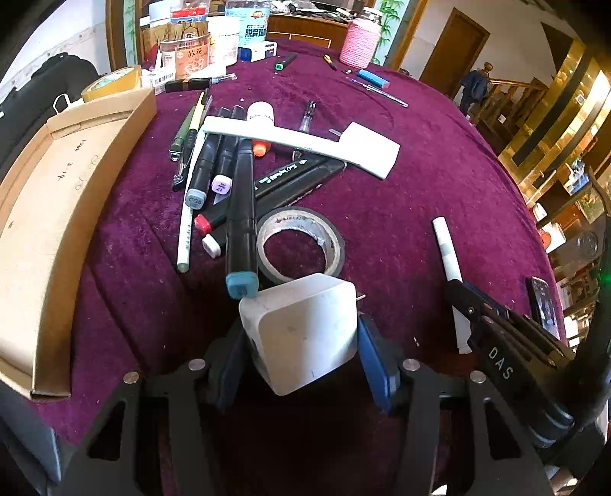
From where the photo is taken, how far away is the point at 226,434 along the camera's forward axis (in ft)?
0.306

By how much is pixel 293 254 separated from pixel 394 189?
13.1 centimetres

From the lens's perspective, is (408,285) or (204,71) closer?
(408,285)

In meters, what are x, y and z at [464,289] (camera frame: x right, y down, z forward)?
(0.116, 0.024, 0.140)

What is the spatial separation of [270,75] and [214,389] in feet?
1.407

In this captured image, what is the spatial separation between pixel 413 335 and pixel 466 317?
4.2 cm

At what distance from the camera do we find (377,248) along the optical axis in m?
0.174

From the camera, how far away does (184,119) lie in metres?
0.213

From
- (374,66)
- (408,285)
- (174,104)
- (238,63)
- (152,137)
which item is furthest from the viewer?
(374,66)

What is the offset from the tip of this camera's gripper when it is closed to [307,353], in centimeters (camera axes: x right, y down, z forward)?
(0.2, 0.7, -3.6)

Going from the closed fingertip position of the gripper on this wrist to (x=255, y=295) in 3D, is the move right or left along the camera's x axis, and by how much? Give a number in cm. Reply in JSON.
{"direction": "left", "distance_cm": 2.0}

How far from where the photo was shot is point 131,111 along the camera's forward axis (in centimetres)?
18.3

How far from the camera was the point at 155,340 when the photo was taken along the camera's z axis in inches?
4.28

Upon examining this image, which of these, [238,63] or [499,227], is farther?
[238,63]

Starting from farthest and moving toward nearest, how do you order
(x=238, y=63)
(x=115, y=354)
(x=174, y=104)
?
(x=238, y=63) > (x=174, y=104) > (x=115, y=354)

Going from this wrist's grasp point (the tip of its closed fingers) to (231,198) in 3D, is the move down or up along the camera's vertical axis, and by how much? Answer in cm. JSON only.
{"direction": "up", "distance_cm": 6.7}

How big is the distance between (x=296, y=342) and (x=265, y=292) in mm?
26

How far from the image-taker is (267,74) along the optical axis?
0.310m

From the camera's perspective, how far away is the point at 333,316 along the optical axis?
10.0cm

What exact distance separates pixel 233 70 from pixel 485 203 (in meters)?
0.465

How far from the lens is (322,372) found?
99 millimetres

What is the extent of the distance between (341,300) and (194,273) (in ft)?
0.301

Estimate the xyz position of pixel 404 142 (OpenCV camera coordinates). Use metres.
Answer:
(0.138, -0.156, 0.274)

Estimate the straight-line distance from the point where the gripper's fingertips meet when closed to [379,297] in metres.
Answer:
0.057

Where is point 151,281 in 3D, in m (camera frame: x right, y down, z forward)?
(-0.096, 0.016, 0.124)

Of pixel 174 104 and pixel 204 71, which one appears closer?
pixel 174 104

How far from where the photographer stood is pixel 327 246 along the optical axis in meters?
0.154
